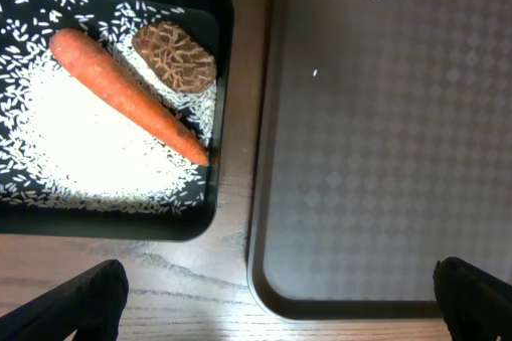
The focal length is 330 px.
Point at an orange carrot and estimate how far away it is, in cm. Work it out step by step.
Location: (83, 58)
Endpoints: (120, 111), (141, 87)
Span in the image = sqrt((141 - 120)^2 + (111 - 87)^2) = 32 px
Actual span ≈ 2.3 cm
Distance from the camera = focal length * actual span / span in the image = 330 * 2.3 / 32 = 23.7 cm
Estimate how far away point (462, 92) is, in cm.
30.7
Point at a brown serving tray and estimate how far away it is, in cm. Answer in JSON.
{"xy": [423, 65], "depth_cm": 29.8}
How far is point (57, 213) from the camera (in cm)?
24.8
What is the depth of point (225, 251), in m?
0.277
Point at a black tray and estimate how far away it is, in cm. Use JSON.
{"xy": [74, 224], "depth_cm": 24.7}
